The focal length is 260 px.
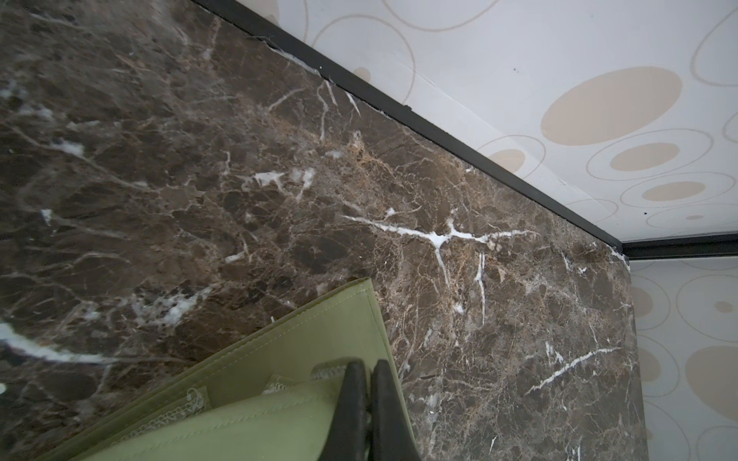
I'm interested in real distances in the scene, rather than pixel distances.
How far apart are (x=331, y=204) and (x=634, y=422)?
0.586 metres

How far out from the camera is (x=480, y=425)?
0.812 ft

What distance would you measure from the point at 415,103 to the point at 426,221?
12.5cm

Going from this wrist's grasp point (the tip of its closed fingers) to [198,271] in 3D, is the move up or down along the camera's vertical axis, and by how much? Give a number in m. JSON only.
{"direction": "up", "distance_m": 0.028}

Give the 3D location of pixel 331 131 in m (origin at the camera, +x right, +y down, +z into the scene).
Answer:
(-0.028, -0.075, 0.211)

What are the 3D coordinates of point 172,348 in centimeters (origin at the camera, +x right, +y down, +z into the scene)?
(-10.7, 6.1, 14.2)

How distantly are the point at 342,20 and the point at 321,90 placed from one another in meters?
0.060

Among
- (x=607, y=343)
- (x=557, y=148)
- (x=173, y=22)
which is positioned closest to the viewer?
(x=173, y=22)

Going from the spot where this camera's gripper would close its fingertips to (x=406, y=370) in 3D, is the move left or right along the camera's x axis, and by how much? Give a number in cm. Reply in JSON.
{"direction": "right", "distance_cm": 3.4}

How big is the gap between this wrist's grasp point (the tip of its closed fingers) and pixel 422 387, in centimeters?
15.4

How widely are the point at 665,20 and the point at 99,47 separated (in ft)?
1.208

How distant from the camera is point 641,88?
0.234 meters

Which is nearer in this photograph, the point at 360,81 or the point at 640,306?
the point at 360,81

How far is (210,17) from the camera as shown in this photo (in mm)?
177

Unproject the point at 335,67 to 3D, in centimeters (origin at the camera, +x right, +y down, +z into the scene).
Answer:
(-2.9, -14.2, 23.9)

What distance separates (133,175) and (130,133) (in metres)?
0.023

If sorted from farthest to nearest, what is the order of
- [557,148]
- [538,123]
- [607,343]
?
[607,343]
[557,148]
[538,123]

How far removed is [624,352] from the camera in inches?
16.88

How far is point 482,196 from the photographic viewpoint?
0.977 ft

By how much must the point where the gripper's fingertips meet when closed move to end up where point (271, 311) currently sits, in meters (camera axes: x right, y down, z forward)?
(-0.061, -0.001, 0.076)

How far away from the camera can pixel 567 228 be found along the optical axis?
1.283ft

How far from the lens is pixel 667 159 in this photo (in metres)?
0.310

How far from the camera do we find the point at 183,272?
15.0 cm

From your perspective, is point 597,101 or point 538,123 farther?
point 538,123

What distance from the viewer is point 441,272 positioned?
0.820ft

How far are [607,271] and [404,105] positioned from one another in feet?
1.474

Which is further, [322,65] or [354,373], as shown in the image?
[322,65]
